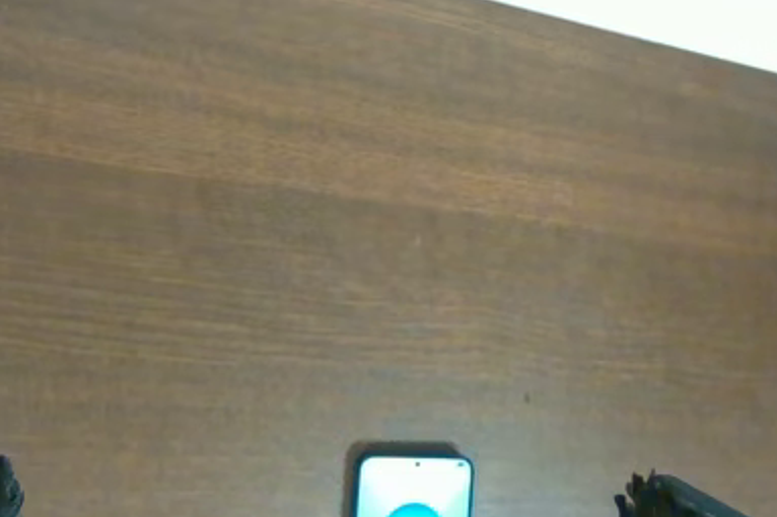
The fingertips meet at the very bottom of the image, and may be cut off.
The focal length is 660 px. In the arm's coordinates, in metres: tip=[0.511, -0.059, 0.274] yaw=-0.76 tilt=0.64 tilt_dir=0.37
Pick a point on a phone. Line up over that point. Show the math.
Phone: pixel (410, 505)
Where the gripper would land: (173, 387)
Gap right in the image ≈ 0.141 m
Gap up in the image ≈ -0.070 m
Image right, in the arm's axes = (cos(yaw), sin(yaw)) = (cos(-0.76), sin(-0.76)) = (0.725, -0.689)
Image up, in the arm's axes = (-sin(yaw), cos(yaw)) = (0.689, 0.725)
Move = gap right × image right + gap up × image up = 0.141 × (0.725, -0.689) + (-0.070) × (0.689, 0.725) = (0.054, -0.148) m
Target = tip + move = (0.511, -0.059) + (0.054, -0.148) = (0.565, -0.207) m
Distance to move = √(0.054² + (-0.148)²) = 0.158 m
Lined up before the move (within 0.02 m)? 0.158 ≥ 0.02, so no
